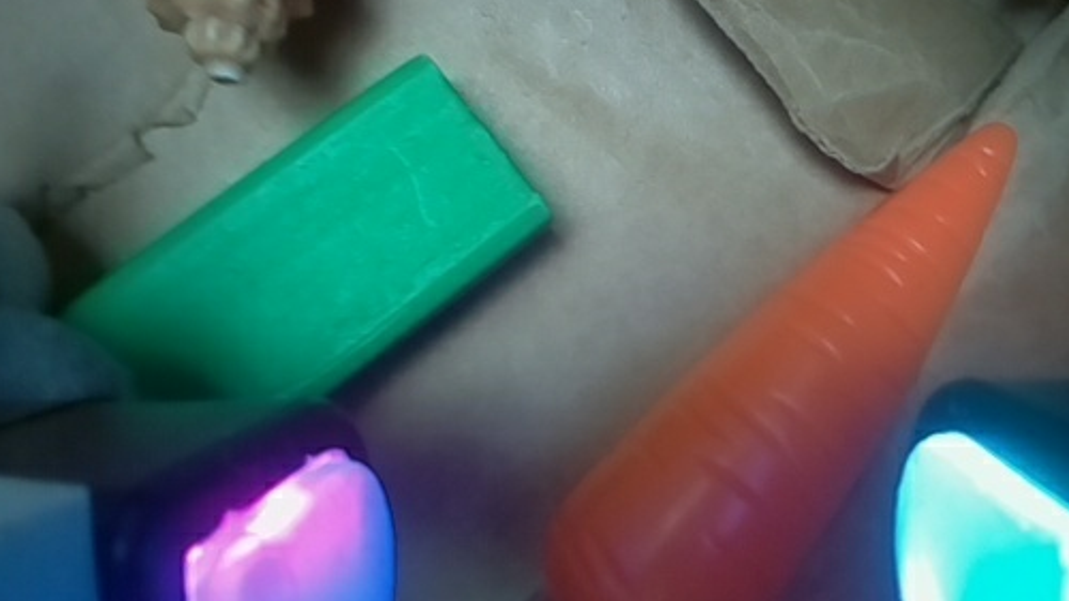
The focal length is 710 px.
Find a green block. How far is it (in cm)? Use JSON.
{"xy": [289, 281], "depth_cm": 8.8}
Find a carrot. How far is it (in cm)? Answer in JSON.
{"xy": [685, 533], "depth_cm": 8.2}
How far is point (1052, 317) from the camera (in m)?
0.097
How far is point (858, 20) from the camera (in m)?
0.118
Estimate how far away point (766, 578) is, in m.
0.084
